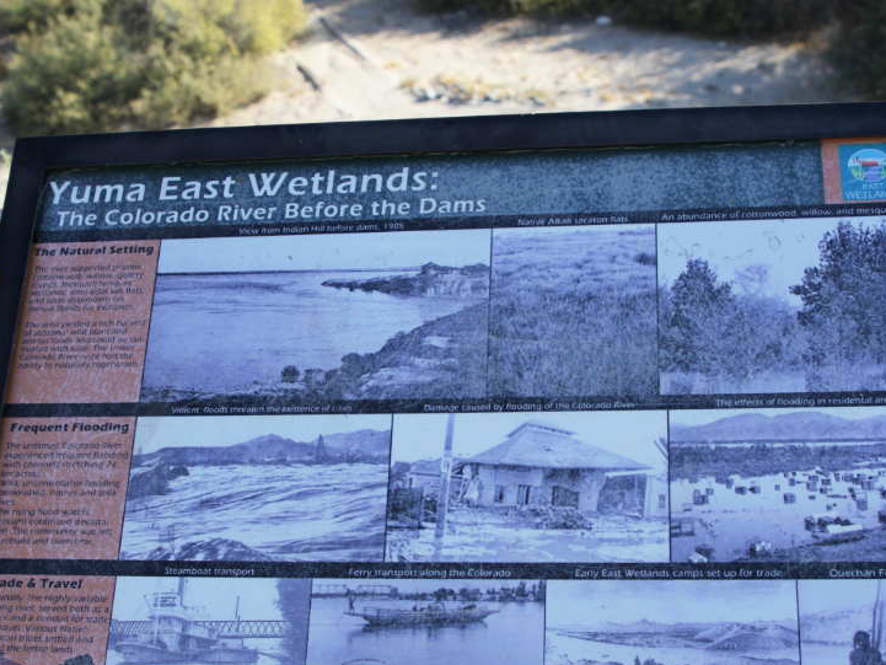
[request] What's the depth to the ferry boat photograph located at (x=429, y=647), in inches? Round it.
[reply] 31 in.
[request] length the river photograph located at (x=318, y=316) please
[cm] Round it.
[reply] 31 cm.
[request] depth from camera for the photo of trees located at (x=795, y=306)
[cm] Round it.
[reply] 82 cm.
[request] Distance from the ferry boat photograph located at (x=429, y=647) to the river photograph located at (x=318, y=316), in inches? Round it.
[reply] 12 in.
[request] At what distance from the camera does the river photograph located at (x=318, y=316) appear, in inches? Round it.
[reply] 34 in.
